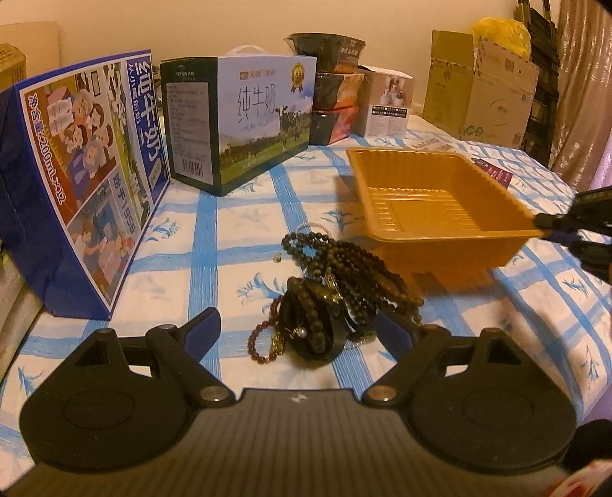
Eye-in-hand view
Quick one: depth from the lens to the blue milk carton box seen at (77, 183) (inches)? 6.9 inches
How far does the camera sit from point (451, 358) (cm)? 8.2 centimetres
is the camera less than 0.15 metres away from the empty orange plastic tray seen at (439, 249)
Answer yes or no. no
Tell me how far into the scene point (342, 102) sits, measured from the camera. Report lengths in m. 0.577 metres
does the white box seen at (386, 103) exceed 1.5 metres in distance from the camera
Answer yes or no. no
